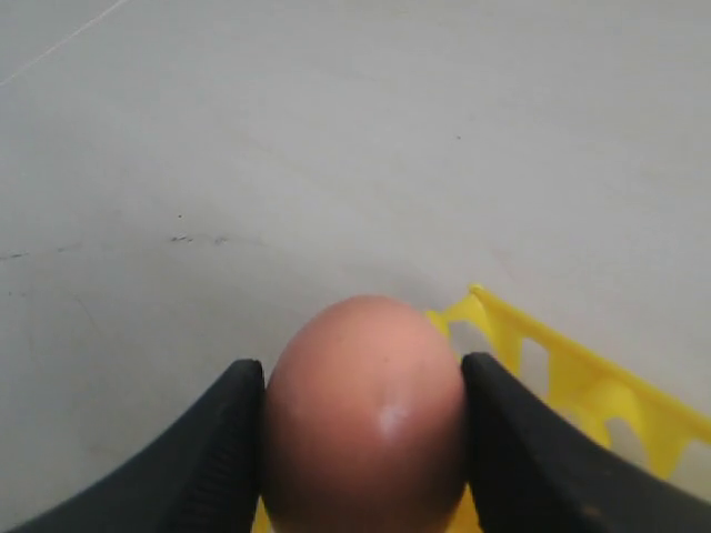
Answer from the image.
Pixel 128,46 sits 47 cm from the camera.
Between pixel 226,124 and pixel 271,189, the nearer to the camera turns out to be pixel 271,189.
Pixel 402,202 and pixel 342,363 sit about 16 cm from each other.
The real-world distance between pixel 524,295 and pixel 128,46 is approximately 42 cm.
